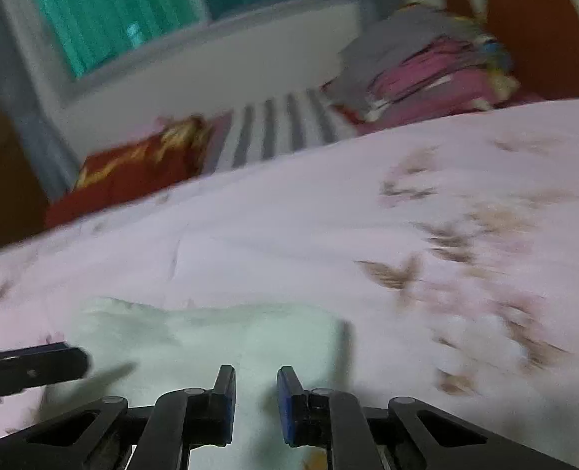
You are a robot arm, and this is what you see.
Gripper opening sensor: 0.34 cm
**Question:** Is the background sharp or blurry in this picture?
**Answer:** Blurry

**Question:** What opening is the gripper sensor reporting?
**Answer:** 0.34 cm

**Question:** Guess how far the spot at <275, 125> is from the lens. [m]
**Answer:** 1.39 m.

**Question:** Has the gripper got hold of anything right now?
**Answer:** I can't tell for sure, but a pale greenish-white cloth sits right by the gripper.

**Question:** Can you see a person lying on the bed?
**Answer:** No, there is no person in view.

